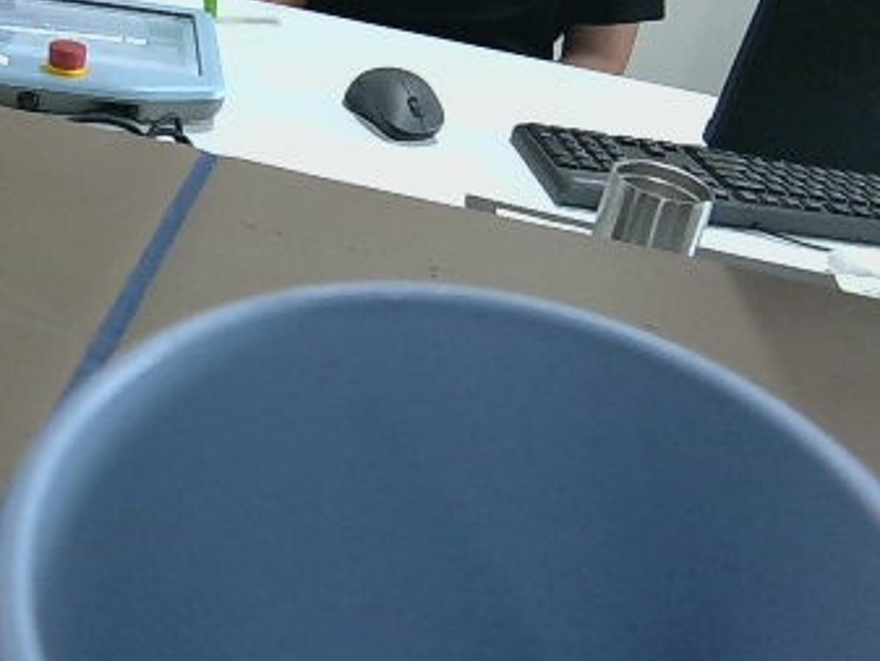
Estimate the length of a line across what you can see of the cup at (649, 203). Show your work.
Physical size ≈ 5.6 cm
Edge pixels: (604, 194), (708, 216)
Apparent size = √((708 - 604)² + (216 - 194)²) = 106 px
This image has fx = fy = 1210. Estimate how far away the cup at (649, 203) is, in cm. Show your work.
Depth = focal length · physical size / apparent size = 1210 · 5.6 / 106 = 63.9 cm
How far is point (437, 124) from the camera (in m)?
1.004
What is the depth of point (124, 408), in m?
0.148
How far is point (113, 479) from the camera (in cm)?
14.8
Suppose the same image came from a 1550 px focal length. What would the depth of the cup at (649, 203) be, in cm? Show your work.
Depth = focal length · physical size / apparent size = 1550 · 5.6 / 106 = 81.9 cm
